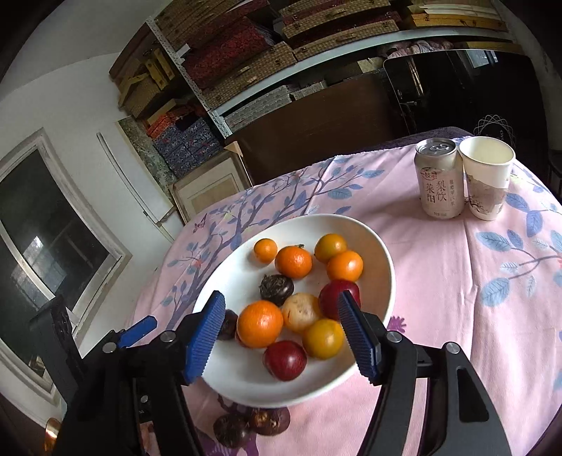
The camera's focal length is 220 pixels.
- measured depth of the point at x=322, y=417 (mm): 139
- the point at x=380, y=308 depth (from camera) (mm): 166
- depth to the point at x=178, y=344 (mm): 70
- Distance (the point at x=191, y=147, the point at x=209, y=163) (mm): 262
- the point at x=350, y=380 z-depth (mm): 155
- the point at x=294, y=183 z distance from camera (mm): 479
